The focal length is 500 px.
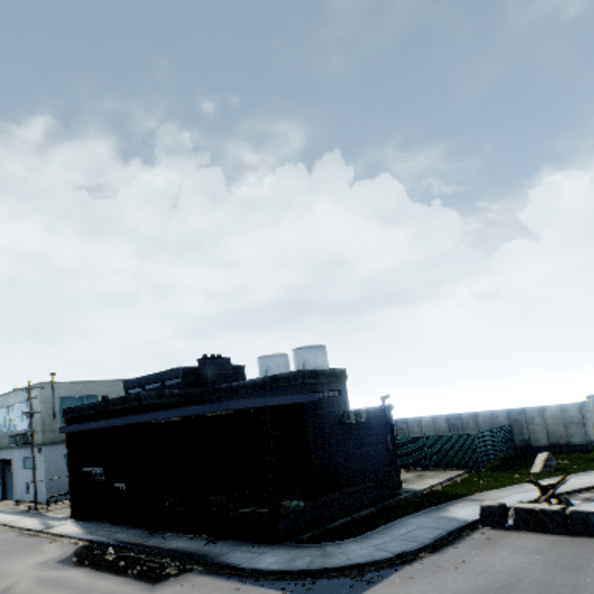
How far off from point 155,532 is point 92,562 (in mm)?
3942

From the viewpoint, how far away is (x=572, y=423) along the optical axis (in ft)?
112

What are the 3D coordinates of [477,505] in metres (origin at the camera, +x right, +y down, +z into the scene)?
(8.13, 9.62, 21.76)

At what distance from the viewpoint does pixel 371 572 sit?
1513cm

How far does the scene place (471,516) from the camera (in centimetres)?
1997

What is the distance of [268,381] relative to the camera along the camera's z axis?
2527cm

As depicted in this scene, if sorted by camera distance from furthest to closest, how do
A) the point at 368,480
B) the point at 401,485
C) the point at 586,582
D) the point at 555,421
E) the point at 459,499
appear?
the point at 555,421
the point at 401,485
the point at 368,480
the point at 459,499
the point at 586,582

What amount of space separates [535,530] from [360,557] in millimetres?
6712

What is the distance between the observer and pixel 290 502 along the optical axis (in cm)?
2241

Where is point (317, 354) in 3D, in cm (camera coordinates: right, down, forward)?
(228, 738, 5849)

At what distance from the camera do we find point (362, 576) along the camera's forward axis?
14.9m

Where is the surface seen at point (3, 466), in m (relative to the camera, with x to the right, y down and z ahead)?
(-28.41, 16.78, 45.89)

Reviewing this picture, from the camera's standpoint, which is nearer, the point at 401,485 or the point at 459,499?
the point at 459,499

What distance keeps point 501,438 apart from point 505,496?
1309 cm

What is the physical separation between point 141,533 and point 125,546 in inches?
87.3

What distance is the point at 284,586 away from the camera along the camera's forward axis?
14.7 meters

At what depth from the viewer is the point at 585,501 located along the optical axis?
69.7ft

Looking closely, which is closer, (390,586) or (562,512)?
(390,586)

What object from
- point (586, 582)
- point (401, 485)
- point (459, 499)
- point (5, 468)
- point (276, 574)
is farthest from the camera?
point (5, 468)

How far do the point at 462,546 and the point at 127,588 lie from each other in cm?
1186

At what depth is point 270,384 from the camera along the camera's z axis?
82.6 ft

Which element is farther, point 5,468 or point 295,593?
point 5,468

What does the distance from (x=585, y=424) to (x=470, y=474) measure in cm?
1022
